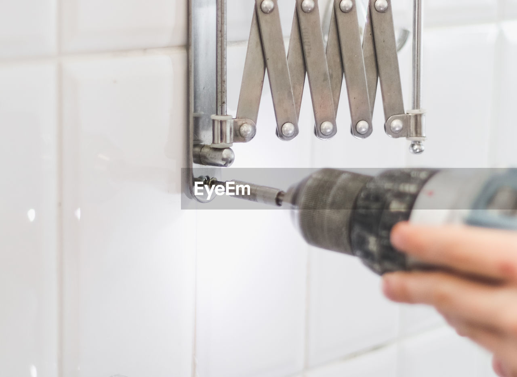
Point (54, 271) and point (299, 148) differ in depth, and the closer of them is point (54, 271).
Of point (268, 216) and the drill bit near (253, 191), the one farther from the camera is point (268, 216).
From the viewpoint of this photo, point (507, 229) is 541 millimeters away.
